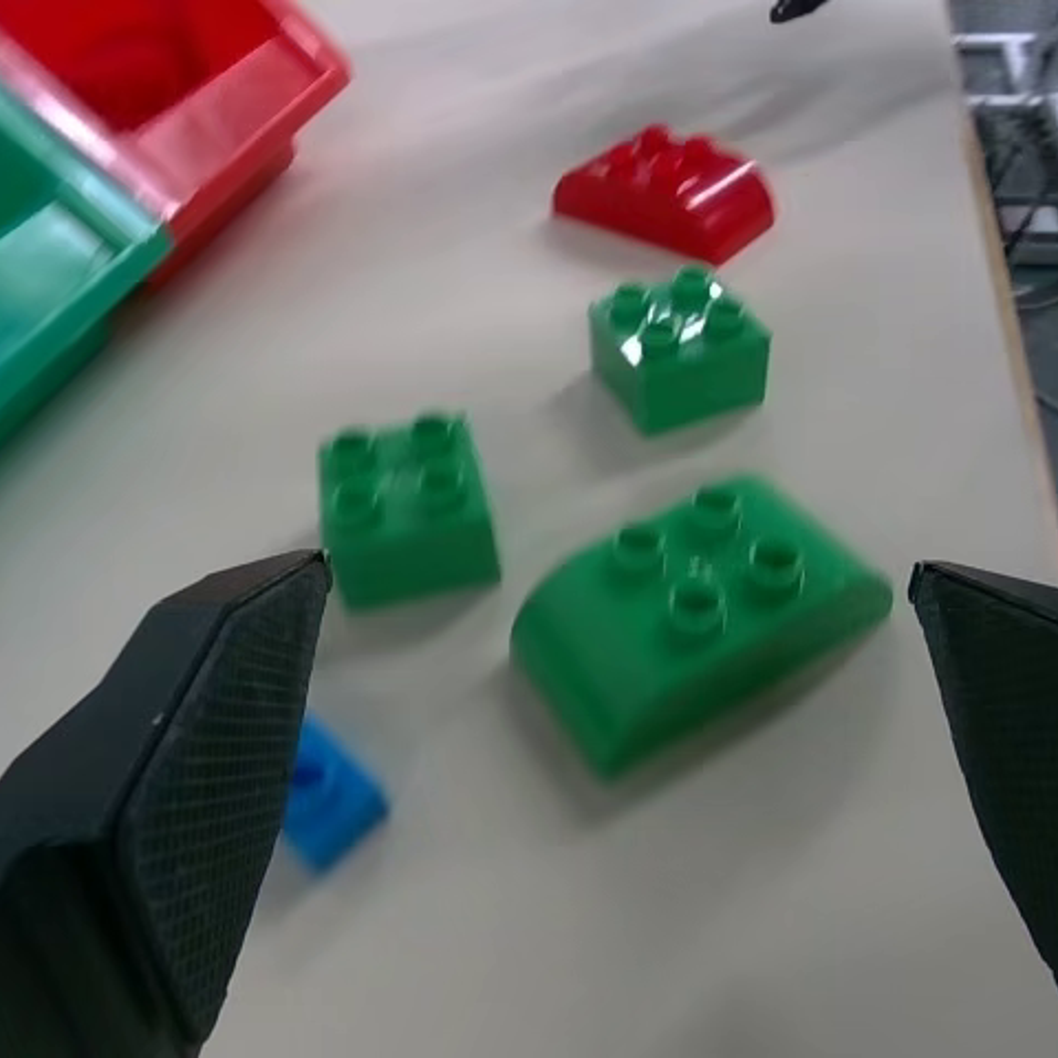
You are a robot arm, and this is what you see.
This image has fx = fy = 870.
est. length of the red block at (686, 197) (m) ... 0.059
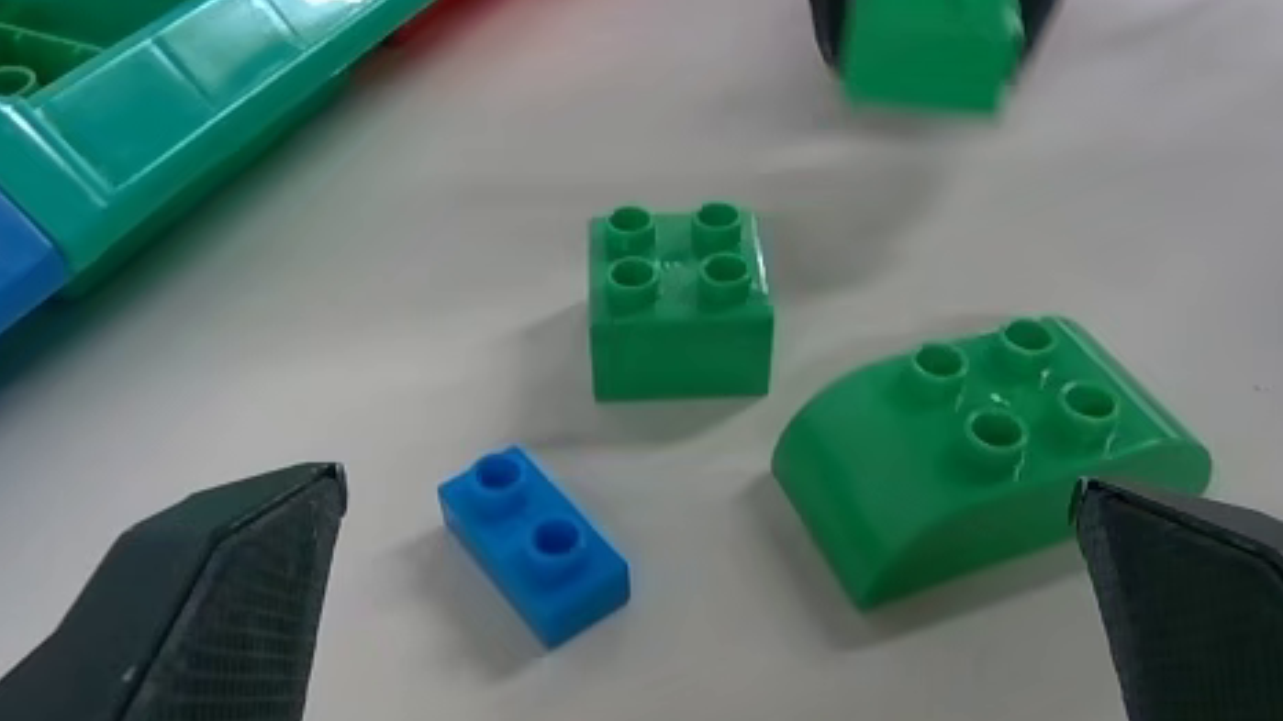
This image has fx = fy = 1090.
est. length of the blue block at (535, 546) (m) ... 0.031
